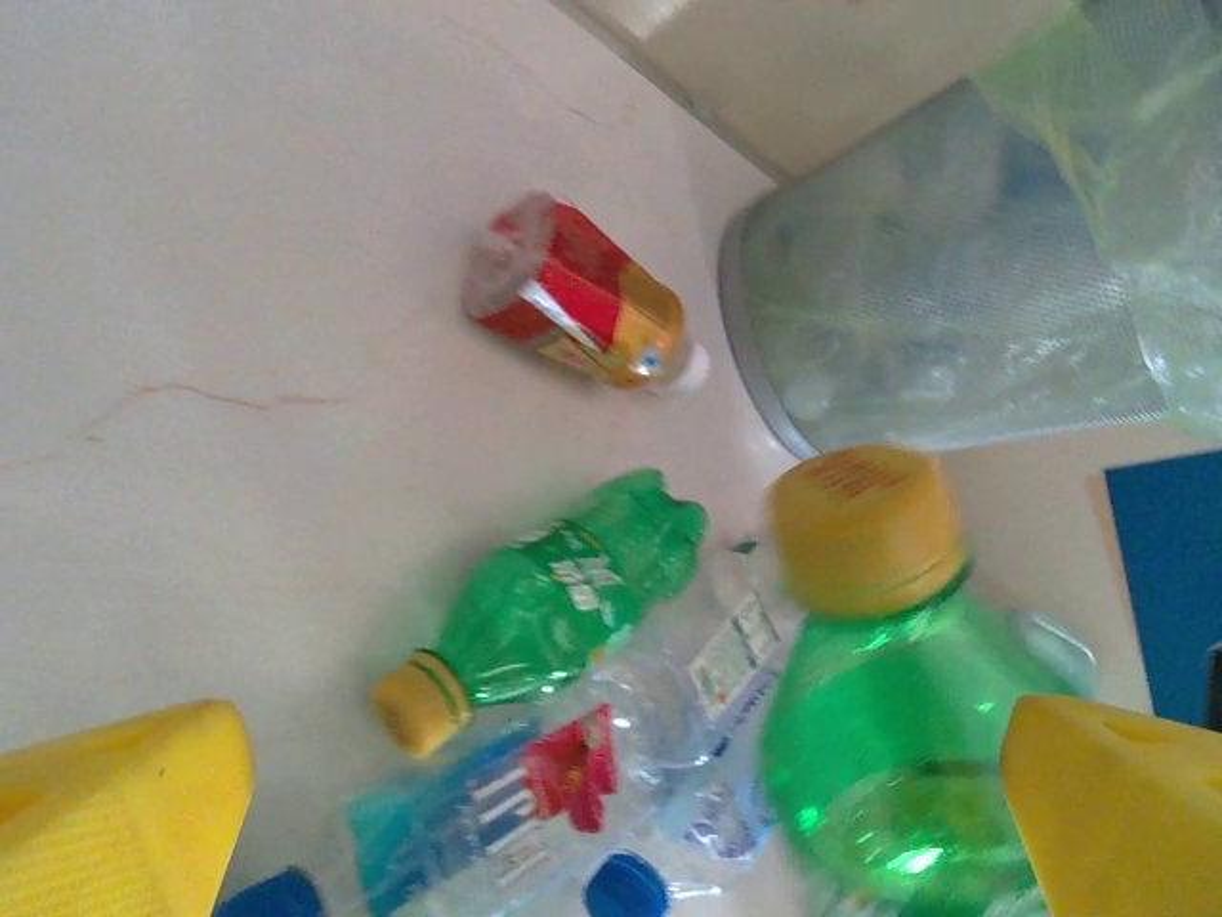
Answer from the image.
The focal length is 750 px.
To push the green bottle located at (554, 600) away from the yellow cap located at (867, 533), which side of the green bottle located at (554, 600) does my hand go on, left or right, from the camera's view?
Right
Which direction should a lid resting on the green bottle located at (554, 600) be shifted in the image to cover the yellow cap located at (867, 533) instead, left or right?
Right
If the yellow cap located at (867, 533) and the green bottle located at (554, 600) were each packed in a box cut exactly to size, which box would the green bottle located at (554, 600) go into, the bigger box or the smaller box?
The bigger box
If only a small saucer is free to put one down on, which would fit on it more easily, the yellow cap located at (867, 533) or the green bottle located at (554, 600)?
The yellow cap
Suppose a person claims the yellow cap located at (867, 533) is farther from the lens than the green bottle located at (554, 600). Is that person right or wrong?
Wrong
